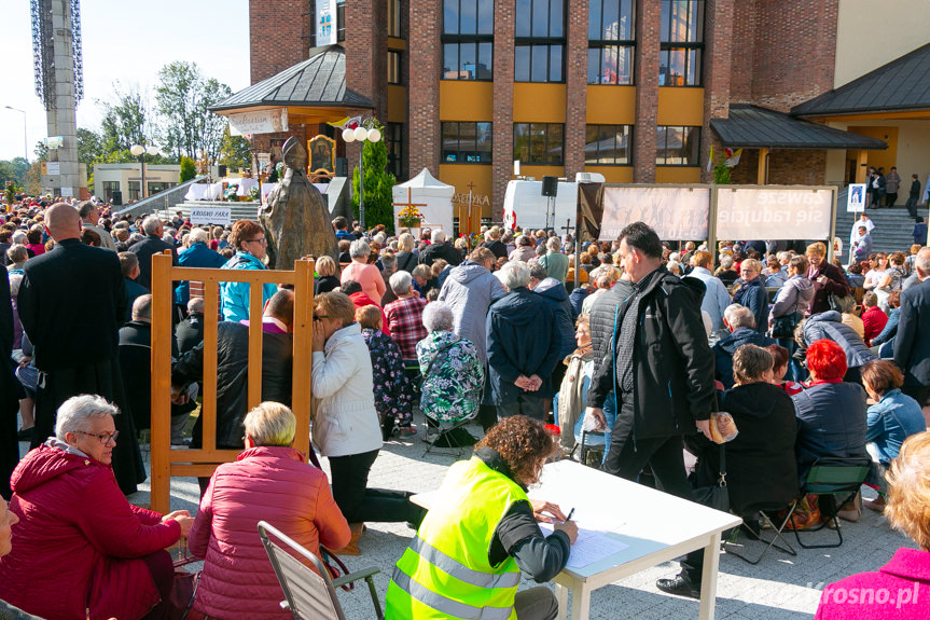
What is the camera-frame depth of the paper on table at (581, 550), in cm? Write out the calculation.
Edge pixels: (542, 533), (627, 545)
Actual span across the view ~ 36.2 cm
Span in pixels = sqrt((627 - 542)**2 + (545 - 533)**2) = 86 px
Focal length ~ 780 px
Distance from the camera = focal length * actual span / span in pixels = 780 * 36.2 / 86 = 328.3 cm
